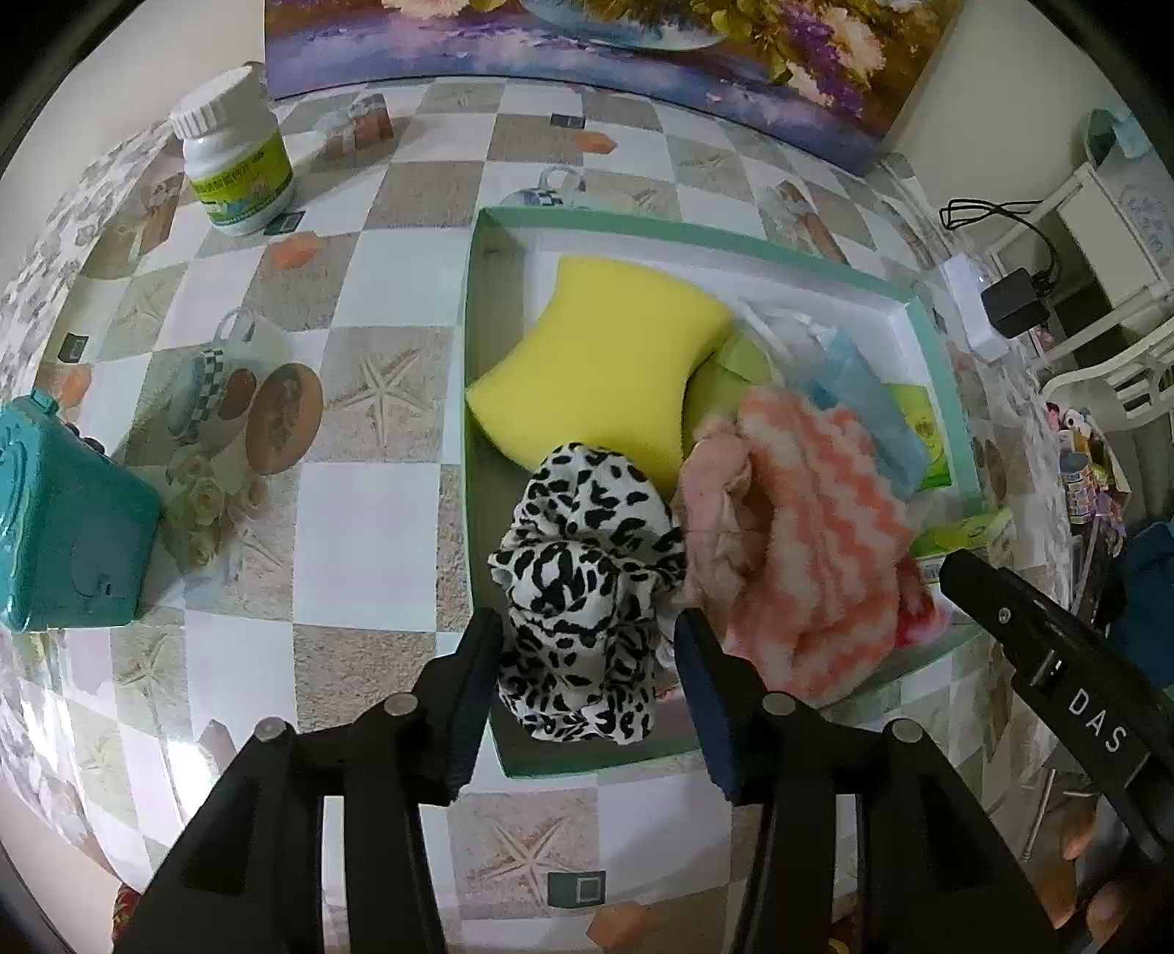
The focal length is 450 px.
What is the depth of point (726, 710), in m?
0.076
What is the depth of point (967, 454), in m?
0.209
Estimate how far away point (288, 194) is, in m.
0.175
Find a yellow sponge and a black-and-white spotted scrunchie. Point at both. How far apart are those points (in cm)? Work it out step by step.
Yellow sponge: pixel (601, 372), depth ≈ 14.7 cm
Black-and-white spotted scrunchie: pixel (585, 561), depth ≈ 10.2 cm
Difference across the image ≈ 5.8 cm
Depth difference = 14.7 - 10.2 = 4.5 cm
Straight-line distance = √(difference across the image² + depth difference²) = √(5.8² + 4.5²) = 7.3 cm
